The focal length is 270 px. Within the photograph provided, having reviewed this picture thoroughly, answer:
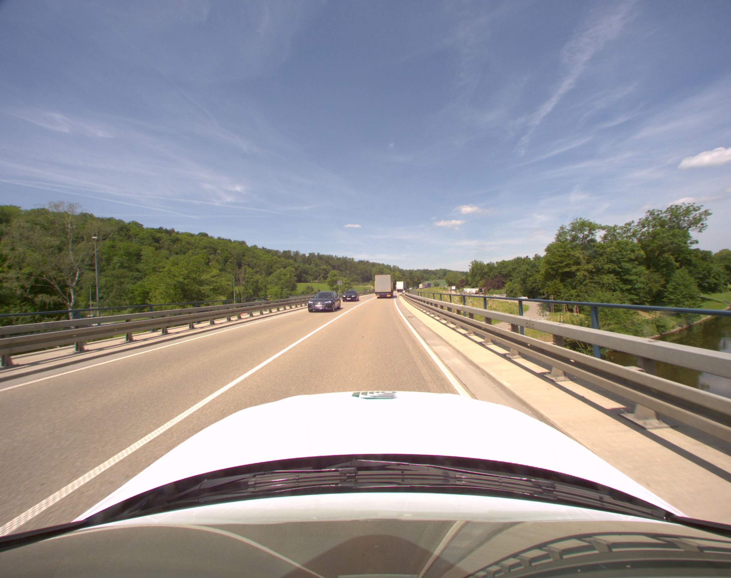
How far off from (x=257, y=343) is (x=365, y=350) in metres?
3.45

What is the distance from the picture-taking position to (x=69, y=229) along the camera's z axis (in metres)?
33.8

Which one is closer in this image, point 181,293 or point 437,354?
point 437,354

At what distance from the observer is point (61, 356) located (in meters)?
6.40

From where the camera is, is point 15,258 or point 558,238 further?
point 558,238

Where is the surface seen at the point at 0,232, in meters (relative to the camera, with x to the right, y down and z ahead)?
(-40.44, -5.96, 29.87)

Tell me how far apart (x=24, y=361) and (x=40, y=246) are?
41.0 m

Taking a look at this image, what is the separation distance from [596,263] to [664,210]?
2668 cm

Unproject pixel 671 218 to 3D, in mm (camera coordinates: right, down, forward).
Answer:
(68526, -15428, 62241)

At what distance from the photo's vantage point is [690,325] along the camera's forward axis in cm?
5666

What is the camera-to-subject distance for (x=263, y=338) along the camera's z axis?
8.97 meters

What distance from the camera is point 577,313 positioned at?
51.4m

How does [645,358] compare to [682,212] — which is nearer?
[645,358]

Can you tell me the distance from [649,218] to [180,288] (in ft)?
330

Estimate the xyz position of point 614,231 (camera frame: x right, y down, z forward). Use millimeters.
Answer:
(61265, -13745, 68683)

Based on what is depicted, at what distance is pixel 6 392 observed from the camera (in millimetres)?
4308

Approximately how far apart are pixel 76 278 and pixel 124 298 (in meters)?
6.43

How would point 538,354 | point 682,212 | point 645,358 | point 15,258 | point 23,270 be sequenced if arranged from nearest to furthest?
point 645,358 → point 538,354 → point 15,258 → point 23,270 → point 682,212

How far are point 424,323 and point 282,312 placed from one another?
36.6ft

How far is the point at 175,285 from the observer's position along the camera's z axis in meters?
33.5

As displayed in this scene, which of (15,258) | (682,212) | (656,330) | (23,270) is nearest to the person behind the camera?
(15,258)

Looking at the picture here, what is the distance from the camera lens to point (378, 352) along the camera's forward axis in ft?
22.4

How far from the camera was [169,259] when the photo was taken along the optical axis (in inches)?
1311
